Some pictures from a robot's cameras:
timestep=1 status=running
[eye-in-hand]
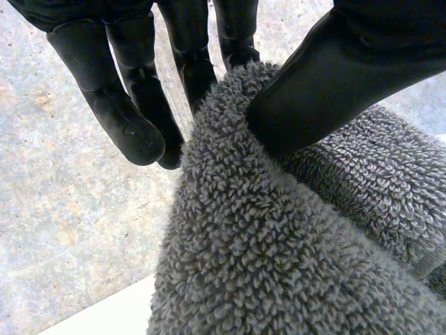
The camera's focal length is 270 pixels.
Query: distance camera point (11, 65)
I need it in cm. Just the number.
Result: 51.2
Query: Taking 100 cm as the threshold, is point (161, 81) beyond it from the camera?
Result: nope
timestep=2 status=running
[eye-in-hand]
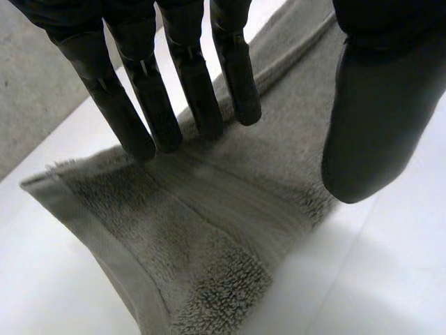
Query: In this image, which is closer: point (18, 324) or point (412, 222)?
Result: point (412, 222)
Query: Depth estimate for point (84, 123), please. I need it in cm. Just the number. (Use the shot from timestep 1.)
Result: 55.1
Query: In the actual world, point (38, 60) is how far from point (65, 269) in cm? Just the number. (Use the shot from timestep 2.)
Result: 40.3
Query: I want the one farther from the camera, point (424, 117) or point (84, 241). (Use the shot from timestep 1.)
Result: point (424, 117)
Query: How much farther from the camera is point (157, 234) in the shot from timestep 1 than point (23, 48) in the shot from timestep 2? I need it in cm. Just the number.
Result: 14.1
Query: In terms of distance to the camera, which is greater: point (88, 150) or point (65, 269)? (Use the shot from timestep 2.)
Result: point (88, 150)
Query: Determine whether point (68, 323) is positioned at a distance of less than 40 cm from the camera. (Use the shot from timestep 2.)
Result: yep
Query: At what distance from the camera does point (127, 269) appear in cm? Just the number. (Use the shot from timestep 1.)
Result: 57.0
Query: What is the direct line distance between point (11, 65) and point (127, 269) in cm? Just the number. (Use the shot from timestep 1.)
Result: 45.6
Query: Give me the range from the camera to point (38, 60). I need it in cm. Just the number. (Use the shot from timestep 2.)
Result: 46.9
